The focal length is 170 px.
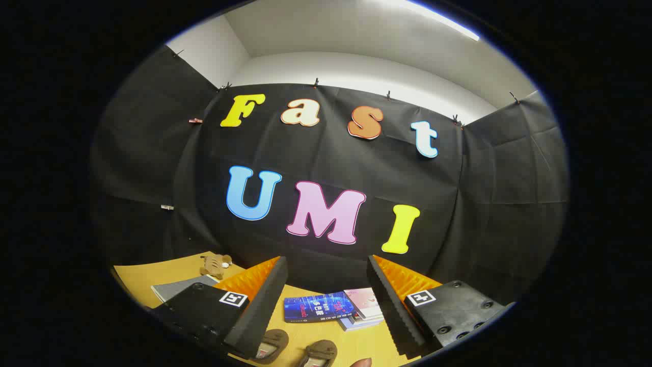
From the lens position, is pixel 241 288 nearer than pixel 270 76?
Yes

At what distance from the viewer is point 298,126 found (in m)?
0.883

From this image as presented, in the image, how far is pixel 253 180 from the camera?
85.8cm

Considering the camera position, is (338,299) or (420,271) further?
(420,271)

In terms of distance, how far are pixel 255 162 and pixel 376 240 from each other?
2.716 feet

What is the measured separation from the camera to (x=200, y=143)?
35.52 inches

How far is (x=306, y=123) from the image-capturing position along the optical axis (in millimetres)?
884

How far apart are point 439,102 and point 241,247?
1873 millimetres

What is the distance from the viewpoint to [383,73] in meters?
0.995

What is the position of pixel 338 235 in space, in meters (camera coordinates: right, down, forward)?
(0.040, 0.267, 0.821)

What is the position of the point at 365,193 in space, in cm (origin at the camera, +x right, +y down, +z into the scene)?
(18.1, 2.3, 84.4)

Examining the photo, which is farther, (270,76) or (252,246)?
(270,76)

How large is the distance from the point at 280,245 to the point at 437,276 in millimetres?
985

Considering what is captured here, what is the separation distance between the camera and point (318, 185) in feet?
2.776

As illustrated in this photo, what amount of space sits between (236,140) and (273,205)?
0.544 meters

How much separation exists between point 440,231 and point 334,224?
656mm

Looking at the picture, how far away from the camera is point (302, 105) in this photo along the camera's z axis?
0.906 metres

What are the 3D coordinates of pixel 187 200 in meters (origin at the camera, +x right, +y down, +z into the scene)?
(-0.995, 0.084, 0.837)

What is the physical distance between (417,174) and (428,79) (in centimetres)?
114.5

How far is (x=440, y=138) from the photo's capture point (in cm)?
87.8

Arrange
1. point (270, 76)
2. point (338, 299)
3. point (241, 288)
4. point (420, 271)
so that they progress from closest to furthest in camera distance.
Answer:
point (241, 288) < point (338, 299) < point (420, 271) < point (270, 76)

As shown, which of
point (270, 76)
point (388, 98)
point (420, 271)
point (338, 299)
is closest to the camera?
point (338, 299)

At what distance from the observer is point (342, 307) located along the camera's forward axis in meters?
0.490
